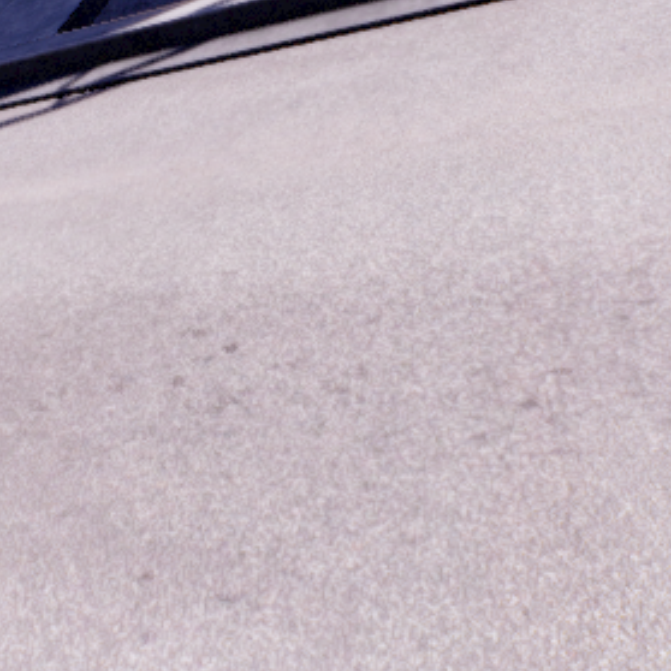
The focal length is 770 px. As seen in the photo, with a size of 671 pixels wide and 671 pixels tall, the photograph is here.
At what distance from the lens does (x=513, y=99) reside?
14.3ft

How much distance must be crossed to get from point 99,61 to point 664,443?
17.5 ft

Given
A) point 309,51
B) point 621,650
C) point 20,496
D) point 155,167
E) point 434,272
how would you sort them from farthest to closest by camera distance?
point 309,51
point 155,167
point 434,272
point 20,496
point 621,650

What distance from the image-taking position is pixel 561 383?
10.0 ft

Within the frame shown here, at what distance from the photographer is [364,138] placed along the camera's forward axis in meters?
4.48

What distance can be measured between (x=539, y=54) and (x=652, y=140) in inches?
43.0

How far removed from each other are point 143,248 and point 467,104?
202 cm

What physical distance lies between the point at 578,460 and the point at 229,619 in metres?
1.28

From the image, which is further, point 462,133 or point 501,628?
point 462,133

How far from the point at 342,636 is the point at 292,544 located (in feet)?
1.17

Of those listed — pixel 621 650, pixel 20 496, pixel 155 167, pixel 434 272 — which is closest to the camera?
pixel 621 650

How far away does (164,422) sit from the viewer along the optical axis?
132 inches

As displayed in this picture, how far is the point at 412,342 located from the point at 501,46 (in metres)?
2.41

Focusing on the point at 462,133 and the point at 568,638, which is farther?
the point at 462,133

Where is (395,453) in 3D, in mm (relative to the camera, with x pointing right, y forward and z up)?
(190, 3007, -408)

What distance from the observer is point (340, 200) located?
4.13 meters

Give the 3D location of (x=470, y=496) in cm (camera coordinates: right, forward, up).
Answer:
(42, 283, -52)

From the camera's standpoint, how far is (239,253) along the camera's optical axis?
13.2ft

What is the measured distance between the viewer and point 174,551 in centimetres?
292

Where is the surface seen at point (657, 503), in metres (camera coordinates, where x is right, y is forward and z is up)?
(0.95, 2.69, -0.48)

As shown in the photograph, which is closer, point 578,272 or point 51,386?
point 578,272

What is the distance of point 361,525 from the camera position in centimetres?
284

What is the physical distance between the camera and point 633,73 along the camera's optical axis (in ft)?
14.0
